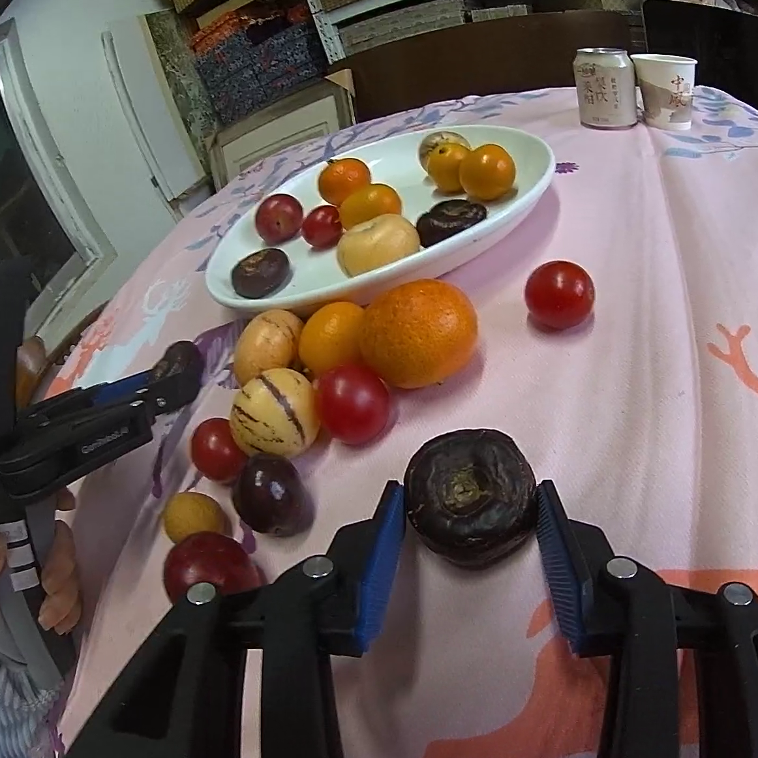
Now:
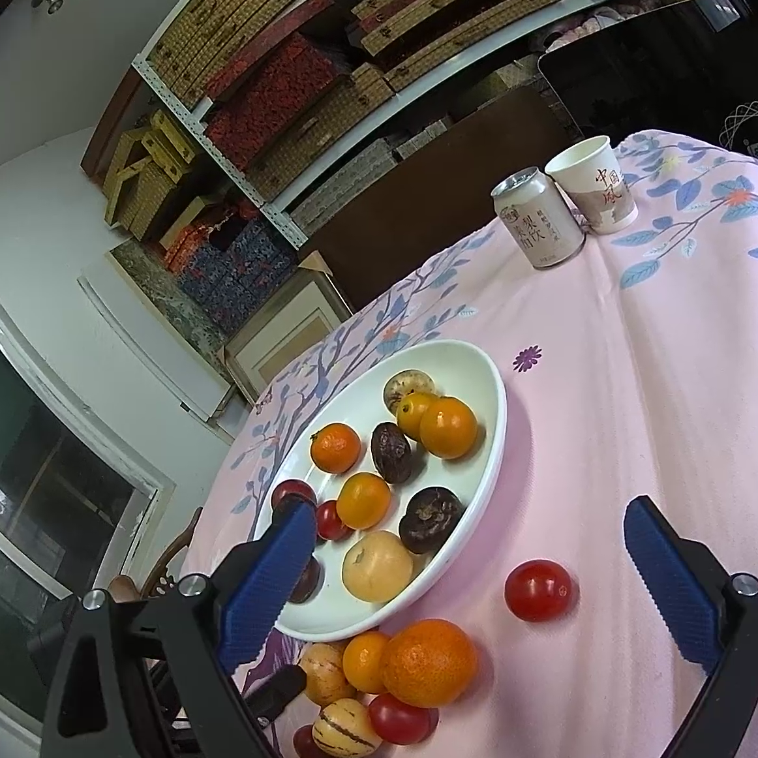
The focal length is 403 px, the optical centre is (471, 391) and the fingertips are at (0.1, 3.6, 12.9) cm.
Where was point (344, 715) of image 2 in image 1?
[287, 380]
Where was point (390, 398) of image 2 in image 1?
[426, 147]
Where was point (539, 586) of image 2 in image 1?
[567, 283]
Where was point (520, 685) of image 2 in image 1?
[518, 385]
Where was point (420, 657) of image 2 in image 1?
[421, 310]
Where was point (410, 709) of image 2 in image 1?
[375, 387]
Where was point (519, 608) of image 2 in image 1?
[538, 298]
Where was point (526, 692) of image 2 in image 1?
[524, 392]
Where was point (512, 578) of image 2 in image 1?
[539, 270]
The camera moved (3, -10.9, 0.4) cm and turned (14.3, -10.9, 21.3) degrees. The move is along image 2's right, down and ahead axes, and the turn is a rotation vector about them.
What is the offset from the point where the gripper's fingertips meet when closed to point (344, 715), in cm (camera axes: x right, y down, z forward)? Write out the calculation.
Same point in image 1: (287, 380)
Lens distortion: too large to triangulate
Depth ≈ 14.4 cm
Right of the camera ≈ -6.4 cm
Down from the camera ≈ 16.2 cm
Offset = (right, down, depth) − fingertips = (-6.4, 16.2, 14.4) − (0.1, 3.6, 12.9) = (-6.5, 12.6, 1.5) cm
Would the fingertips close on that exact spot? no
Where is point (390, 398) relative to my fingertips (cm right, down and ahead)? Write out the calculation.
Same point in image 1: (426, 147)
Lens distortion: too large to triangulate
Depth ≈ 30.9 cm
Right of the camera ≈ -6.4 cm
Down from the camera ≈ 0.6 cm
Offset = (right, down, depth) − fingertips = (-6.4, 0.6, 30.9) − (0.1, 3.6, 12.9) = (-6.5, -3.0, 18.0) cm
Would the fingertips close on that exact spot? no
